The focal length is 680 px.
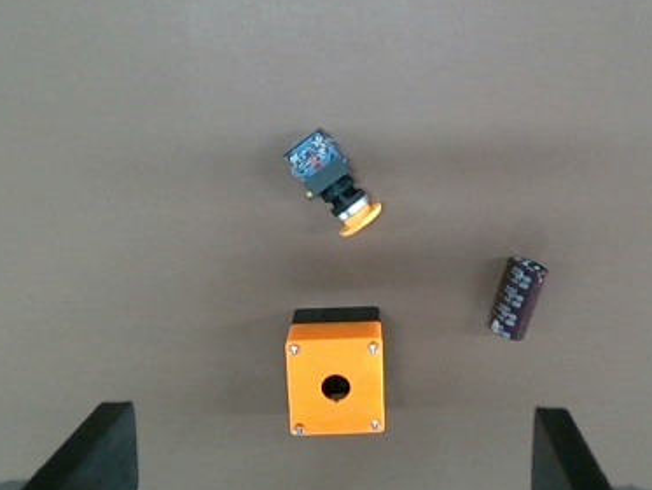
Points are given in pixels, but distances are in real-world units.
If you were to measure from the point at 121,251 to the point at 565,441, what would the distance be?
478mm

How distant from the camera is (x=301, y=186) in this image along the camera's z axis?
1.758ft

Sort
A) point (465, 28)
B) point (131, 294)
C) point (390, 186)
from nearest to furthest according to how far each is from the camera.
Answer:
point (465, 28)
point (390, 186)
point (131, 294)

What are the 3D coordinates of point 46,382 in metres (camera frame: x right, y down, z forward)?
(-0.231, 0.112, 0.597)

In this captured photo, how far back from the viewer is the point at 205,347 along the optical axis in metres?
0.581

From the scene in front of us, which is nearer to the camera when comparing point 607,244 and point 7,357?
point 607,244

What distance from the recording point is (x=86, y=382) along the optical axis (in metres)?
0.595

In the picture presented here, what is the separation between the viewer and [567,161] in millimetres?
520

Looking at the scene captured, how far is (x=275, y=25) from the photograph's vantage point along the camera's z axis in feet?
1.640

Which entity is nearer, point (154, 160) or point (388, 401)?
point (154, 160)

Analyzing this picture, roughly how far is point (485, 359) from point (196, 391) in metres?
0.244

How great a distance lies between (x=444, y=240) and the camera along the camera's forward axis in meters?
0.544

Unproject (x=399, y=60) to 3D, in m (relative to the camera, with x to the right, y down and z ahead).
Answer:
(0.056, -0.141, 0.503)

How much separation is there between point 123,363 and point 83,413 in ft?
0.196

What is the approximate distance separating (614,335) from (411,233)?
0.195 metres

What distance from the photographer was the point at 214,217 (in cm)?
54.7

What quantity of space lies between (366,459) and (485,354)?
14.0cm

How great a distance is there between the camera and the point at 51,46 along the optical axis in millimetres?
513

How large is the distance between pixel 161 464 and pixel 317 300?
0.664 feet

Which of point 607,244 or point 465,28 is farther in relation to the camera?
point 607,244

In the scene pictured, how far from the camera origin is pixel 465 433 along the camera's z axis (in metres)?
0.594

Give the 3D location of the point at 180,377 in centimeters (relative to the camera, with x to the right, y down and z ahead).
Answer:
(-11.9, 10.9, 59.0)

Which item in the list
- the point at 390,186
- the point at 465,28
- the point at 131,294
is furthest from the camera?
the point at 131,294
